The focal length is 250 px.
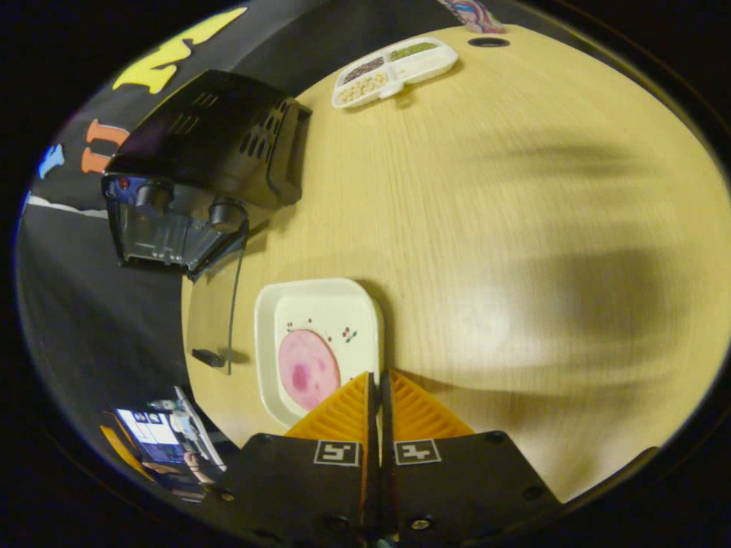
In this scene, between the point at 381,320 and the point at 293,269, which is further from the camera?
the point at 293,269

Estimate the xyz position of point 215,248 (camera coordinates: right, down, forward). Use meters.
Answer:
(-0.209, -0.041, 0.293)

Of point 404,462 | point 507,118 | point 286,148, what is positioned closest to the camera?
point 404,462

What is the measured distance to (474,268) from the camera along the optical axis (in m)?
0.12

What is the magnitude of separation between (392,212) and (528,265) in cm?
9.7

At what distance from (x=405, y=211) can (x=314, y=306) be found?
0.351ft

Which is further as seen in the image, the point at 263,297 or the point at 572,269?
the point at 263,297

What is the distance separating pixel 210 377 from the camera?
39.3 centimetres

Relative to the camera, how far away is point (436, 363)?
12.8cm

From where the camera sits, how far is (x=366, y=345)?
154 millimetres

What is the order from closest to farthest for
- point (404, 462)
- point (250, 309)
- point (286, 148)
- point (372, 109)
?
1. point (404, 462)
2. point (372, 109)
3. point (286, 148)
4. point (250, 309)

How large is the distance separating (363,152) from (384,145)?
0.074 ft

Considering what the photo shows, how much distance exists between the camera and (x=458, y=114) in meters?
0.14

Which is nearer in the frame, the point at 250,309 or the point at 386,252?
the point at 386,252

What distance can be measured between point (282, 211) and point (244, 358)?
21.7 centimetres

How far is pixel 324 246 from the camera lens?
201 millimetres

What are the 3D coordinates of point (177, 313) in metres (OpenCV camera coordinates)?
(-0.957, 0.216, 0.949)

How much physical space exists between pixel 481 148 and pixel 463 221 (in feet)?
0.20

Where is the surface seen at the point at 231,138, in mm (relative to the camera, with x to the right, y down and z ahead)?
(-131, -149, 175)

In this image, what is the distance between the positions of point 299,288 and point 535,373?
6.85 inches

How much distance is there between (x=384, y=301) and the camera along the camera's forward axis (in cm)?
15.7

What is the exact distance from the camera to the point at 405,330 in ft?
0.47

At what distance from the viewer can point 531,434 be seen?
81mm
